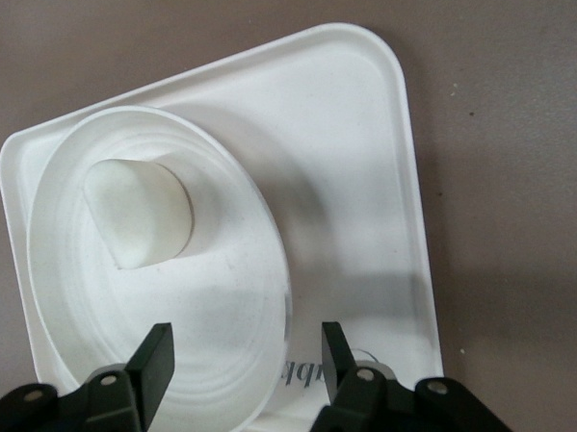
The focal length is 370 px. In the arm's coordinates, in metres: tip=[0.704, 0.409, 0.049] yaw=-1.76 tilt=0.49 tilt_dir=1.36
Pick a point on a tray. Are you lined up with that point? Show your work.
Tray: at (308, 107)
Spot straight below the gripper: (286, 305)
Gap right in the image ≈ 0.013 m
Gap up in the image ≈ 0.103 m
Image right, in the arm's axes = (cos(yaw), sin(yaw)) = (cos(-1.76), sin(-1.76)) = (-0.188, -0.982)
Image up, in the arm's axes = (-sin(yaw), cos(yaw)) = (0.982, -0.188)
Move = gap right · image right + gap up · image up = 0.013 · (-0.188, -0.982) + 0.103 · (0.982, -0.188) = (0.099, -0.032) m
Target = tip + move = (0.704, 0.409) + (0.099, -0.032) = (0.803, 0.377) m
Length of the move = √(0.099² + (-0.032)²) = 0.104 m
Lined up (within 0.02 m)? 0.104 ≥ 0.02, so no
